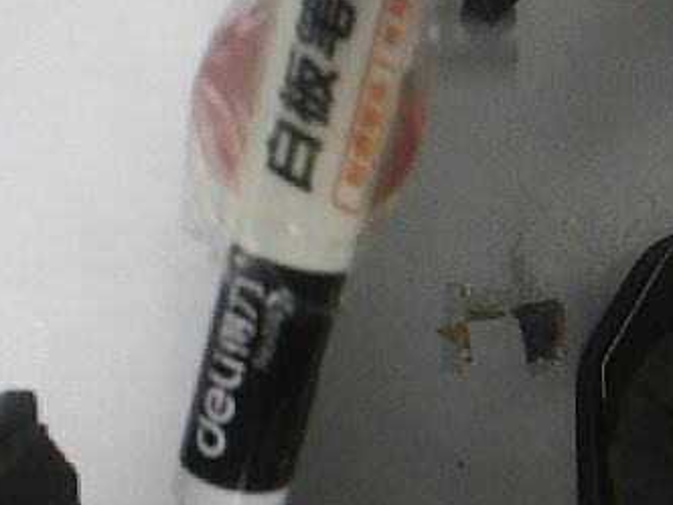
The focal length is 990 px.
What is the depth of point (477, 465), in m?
1.009
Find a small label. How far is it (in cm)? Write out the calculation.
Position in the image: (270, 323)
Endpoints: (229, 486), (286, 268)
Size in the image = sqrt((286 - 229)**2 + (486 - 268)**2) = 225 px
Real size ~ 2.7 cm
Depth = focal length * real size / size in the image = 990 * 2.7 / 225 = 11.9 cm
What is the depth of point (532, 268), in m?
1.050
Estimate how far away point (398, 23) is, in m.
0.110
